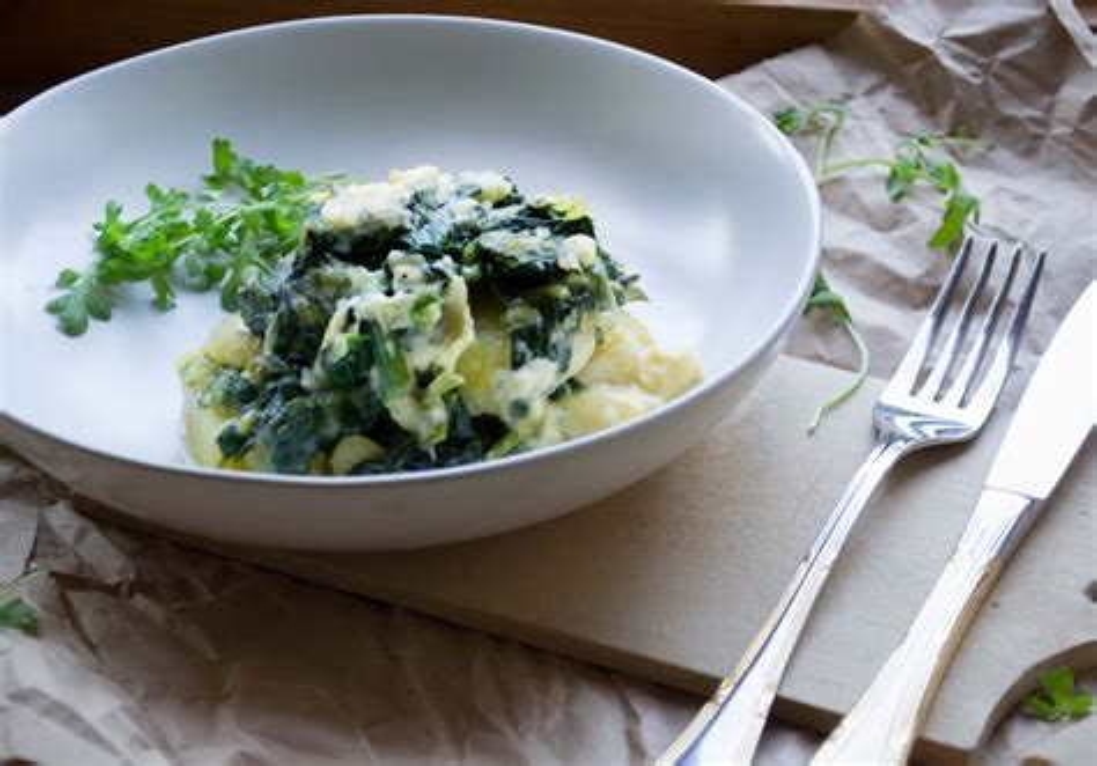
What is the depth value of the fork tines? Use a full sentence. Answer: As far as I can tell, the fork tines are 20.6 inches from the camera.
In the real world, how wide is the fork tines? Use a full sentence. Answer: Side to side, the width of the fork tines is about 0.8 inches.
